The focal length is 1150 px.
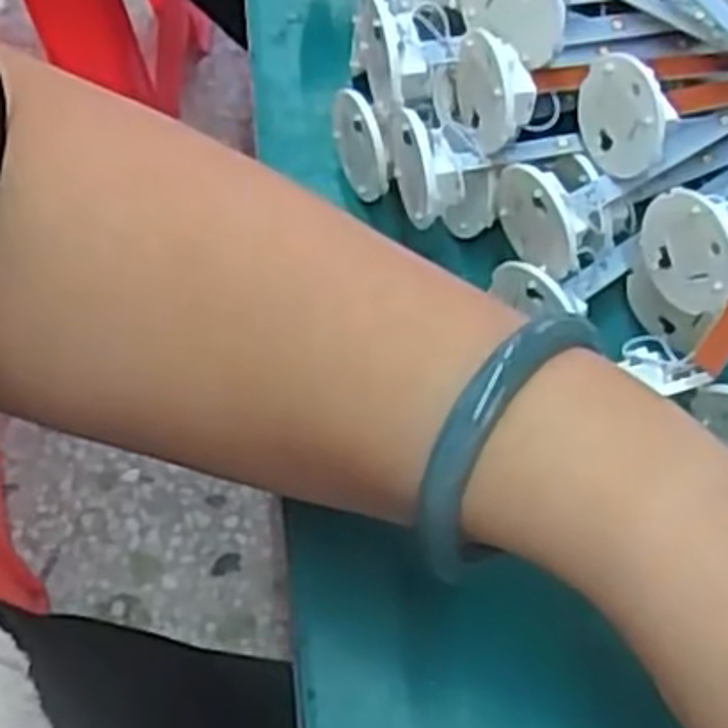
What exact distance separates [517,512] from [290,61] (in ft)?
0.880

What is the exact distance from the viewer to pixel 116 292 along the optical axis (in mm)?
281

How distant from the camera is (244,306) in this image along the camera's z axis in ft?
0.905

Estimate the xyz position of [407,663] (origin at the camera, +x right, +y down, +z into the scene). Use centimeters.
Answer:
(1.3, 8.9, 34.0)

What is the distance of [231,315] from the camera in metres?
0.276

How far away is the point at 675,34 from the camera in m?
0.404

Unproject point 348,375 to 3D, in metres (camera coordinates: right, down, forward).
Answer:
(-0.003, 0.003, 0.270)

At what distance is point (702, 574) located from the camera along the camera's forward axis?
237 mm

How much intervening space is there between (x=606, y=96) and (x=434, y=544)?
17.7 cm

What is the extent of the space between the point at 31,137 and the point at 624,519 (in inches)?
6.81

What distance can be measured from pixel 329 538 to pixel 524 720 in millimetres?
80

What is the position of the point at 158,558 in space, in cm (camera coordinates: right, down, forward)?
(-19.5, 18.9, 114.2)

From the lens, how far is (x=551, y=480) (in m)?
0.250

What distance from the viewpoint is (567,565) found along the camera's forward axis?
0.825ft

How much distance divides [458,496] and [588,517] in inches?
1.28

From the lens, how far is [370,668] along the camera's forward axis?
0.339 meters

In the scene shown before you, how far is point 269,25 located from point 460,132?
120 mm

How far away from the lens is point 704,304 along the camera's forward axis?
34.6cm
